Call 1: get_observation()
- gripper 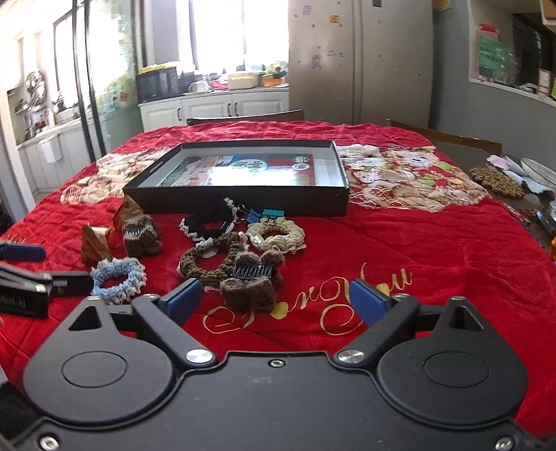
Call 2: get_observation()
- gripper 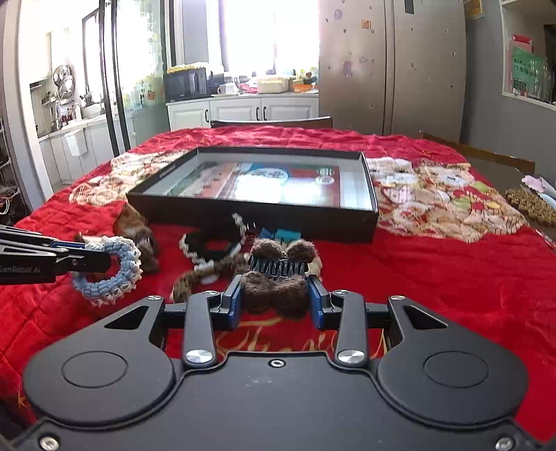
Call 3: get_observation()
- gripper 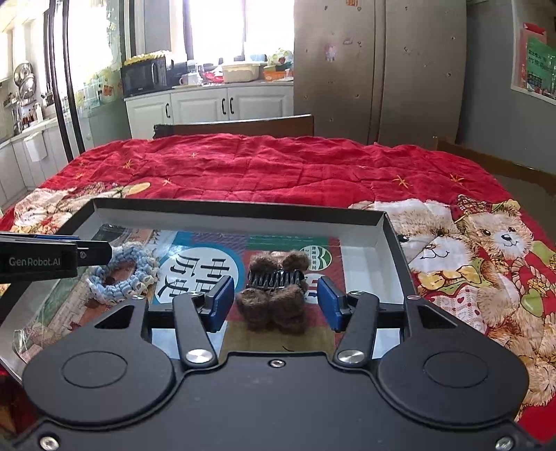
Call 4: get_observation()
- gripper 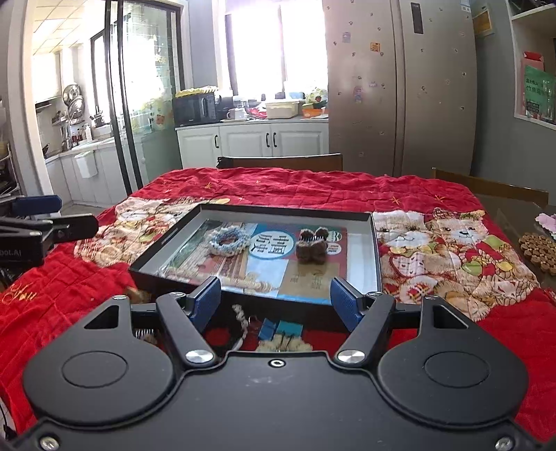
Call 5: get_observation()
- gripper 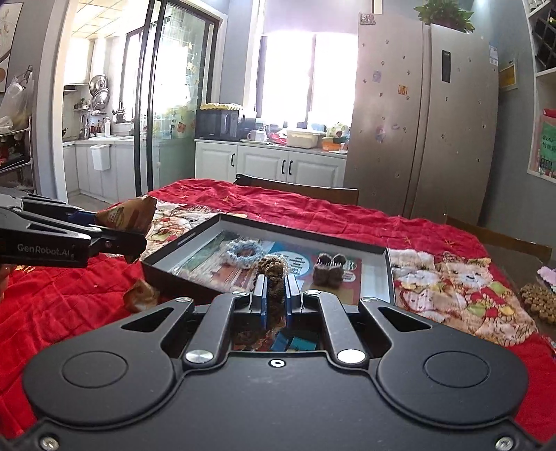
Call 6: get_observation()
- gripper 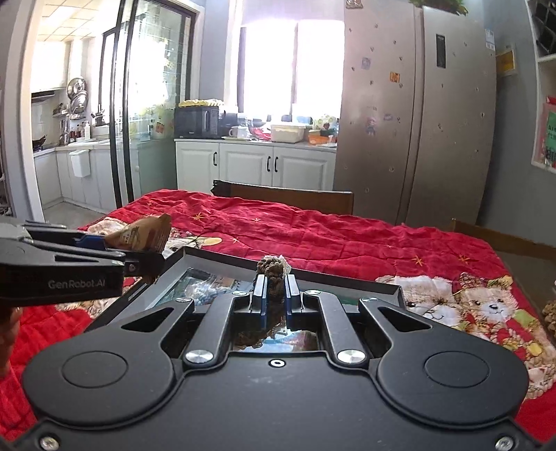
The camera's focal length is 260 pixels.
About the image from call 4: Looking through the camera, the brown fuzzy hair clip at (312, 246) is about 0.351 m away.
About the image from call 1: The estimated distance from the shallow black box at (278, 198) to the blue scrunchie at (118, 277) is 0.210 m.
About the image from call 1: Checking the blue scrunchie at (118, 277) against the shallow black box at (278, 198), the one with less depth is the blue scrunchie.
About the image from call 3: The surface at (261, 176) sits 0.361 m from the camera.
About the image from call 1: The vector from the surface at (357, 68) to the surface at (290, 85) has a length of 0.418 m.
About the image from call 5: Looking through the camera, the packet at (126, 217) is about 0.182 m away.
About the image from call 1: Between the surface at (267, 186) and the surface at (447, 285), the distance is 0.231 m.
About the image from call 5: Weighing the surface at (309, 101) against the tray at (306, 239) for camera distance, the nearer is the tray at (306, 239).
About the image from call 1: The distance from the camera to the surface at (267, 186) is 0.310 m.
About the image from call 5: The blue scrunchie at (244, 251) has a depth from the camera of 0.414 m.
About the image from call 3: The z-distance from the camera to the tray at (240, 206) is 0.235 m.
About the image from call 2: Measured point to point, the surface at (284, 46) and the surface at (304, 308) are 2.429 m apart.
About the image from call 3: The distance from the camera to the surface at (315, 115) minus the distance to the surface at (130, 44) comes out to -0.405 m.
